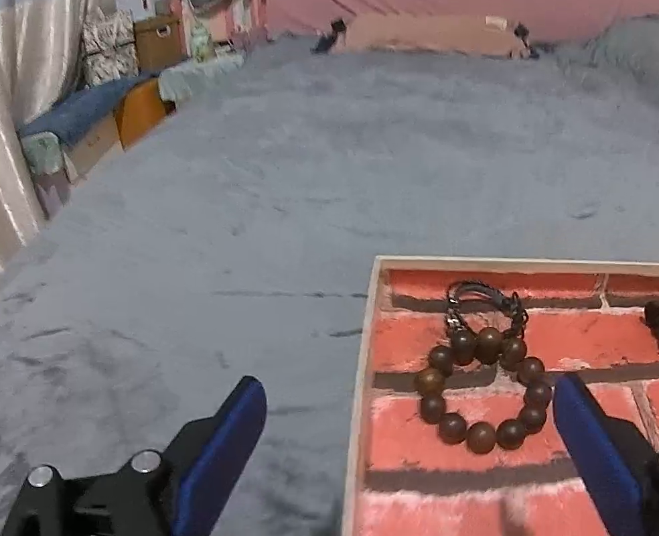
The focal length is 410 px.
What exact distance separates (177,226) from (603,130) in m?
0.76

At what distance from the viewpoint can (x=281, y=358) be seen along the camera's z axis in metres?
0.32

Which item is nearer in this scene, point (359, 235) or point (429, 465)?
point (429, 465)

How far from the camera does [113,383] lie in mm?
308

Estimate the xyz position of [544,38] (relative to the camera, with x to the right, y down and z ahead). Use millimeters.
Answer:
(847, -963, 1344)

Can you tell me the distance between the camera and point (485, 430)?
0.751ft

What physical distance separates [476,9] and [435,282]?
154.7 cm

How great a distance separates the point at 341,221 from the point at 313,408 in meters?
0.24

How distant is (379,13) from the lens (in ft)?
4.77

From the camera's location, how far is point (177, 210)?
1.700ft

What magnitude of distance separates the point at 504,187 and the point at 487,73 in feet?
2.15

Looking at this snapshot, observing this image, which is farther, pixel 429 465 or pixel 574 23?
pixel 574 23

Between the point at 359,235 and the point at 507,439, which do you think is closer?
the point at 507,439

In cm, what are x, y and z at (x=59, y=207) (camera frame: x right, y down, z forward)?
(-111.5, -23.3, 140.6)

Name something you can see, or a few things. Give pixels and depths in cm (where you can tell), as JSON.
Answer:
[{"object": "shallow white-rimmed tray", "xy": [364, 360], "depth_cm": 26.8}, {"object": "brown wooden bead bracelet", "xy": [483, 393]}, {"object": "grey bedspread", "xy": [339, 172], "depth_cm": 55.5}]

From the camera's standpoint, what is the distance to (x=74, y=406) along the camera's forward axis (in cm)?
28.9

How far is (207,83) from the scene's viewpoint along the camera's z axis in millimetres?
1580

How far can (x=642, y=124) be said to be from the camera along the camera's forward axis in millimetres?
677
